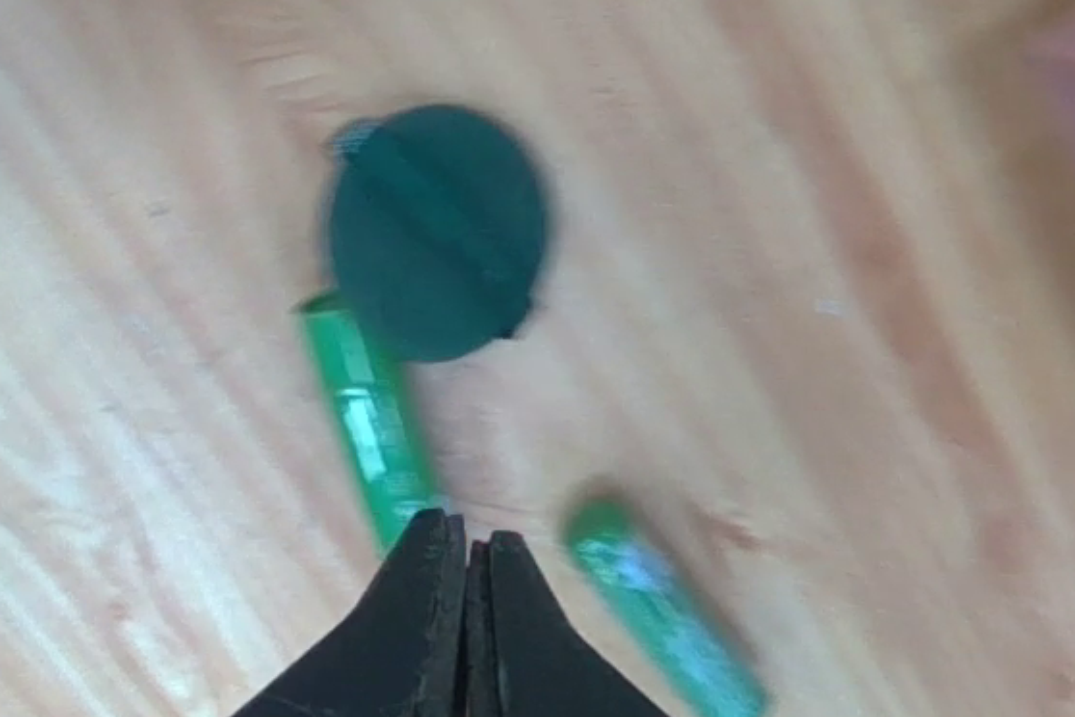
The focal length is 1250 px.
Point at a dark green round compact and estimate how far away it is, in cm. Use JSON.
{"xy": [440, 197], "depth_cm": 26.4}
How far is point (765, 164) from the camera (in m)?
0.274
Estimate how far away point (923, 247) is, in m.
0.285
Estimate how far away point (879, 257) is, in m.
0.285
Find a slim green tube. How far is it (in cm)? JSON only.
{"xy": [353, 365], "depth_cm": 26.8}
